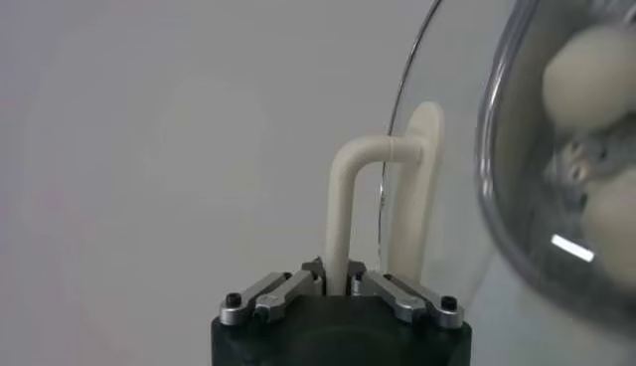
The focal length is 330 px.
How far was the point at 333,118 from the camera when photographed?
546 mm

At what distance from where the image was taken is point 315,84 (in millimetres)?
546

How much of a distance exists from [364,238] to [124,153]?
1.498ft

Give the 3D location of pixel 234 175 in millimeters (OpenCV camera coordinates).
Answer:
(-146, -22, 569)

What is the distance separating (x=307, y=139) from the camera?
55.2cm

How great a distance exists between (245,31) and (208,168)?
0.792ft

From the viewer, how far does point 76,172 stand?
60.1 centimetres

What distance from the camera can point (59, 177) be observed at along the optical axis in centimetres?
60.6

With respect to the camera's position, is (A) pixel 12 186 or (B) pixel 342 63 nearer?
(B) pixel 342 63

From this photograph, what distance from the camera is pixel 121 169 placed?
590mm

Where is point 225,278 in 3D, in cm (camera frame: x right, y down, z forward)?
(-17.1, 16.6, 60.2)

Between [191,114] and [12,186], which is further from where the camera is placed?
[12,186]

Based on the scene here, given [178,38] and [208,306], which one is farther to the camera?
[208,306]

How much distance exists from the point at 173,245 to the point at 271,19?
428 mm

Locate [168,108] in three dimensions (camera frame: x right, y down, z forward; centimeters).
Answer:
(-26.4, -14.0, 57.6)

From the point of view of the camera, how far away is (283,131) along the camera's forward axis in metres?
0.555

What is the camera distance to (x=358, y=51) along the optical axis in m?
0.533

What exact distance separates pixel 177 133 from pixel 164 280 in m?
0.270

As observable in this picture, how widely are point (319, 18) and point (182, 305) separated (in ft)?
1.860

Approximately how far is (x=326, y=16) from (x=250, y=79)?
0.529 feet

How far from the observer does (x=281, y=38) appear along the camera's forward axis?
54.5 centimetres
